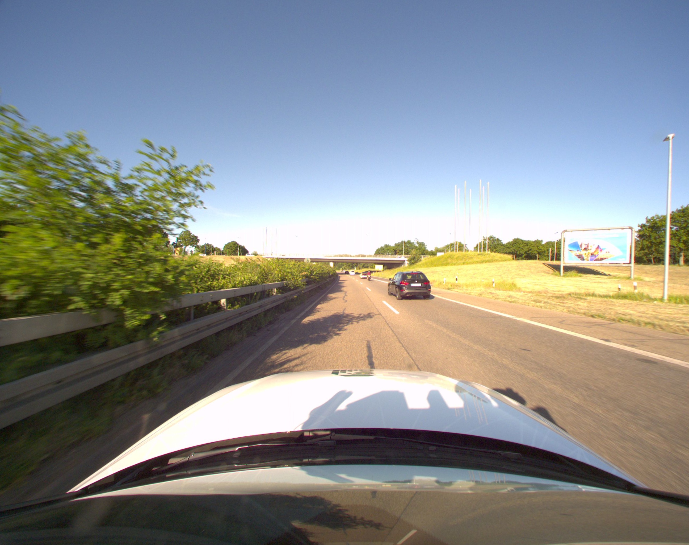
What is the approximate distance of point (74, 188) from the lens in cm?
293

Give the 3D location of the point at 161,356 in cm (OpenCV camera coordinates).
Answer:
(-246, 110, 338)

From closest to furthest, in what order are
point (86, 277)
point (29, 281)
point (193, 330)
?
point (29, 281)
point (86, 277)
point (193, 330)

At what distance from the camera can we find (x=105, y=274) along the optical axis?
2.37 m

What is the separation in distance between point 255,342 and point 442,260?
65.3m

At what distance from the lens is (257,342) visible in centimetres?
579

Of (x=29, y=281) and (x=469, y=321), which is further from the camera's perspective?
(x=469, y=321)

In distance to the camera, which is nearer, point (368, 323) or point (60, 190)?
point (60, 190)

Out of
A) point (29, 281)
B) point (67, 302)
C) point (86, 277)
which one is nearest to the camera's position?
point (29, 281)

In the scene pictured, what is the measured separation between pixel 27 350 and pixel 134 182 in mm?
1933

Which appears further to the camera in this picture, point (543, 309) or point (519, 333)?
point (543, 309)

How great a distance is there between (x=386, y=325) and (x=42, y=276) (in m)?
6.41

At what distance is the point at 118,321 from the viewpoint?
9.75ft

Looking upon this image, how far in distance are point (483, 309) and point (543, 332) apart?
3788 mm

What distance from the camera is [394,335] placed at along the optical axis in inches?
241

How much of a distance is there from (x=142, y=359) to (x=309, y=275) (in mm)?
13645

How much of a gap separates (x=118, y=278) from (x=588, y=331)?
29.9 feet

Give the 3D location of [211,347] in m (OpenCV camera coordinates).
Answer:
(-2.42, 1.31, 4.51)

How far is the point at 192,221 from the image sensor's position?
3.26m

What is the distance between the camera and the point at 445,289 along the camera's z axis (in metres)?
21.1

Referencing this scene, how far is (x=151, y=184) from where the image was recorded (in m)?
3.19

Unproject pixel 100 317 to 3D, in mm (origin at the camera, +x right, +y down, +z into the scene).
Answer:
(-2697, 492, 2795)

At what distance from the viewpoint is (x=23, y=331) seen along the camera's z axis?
209 cm
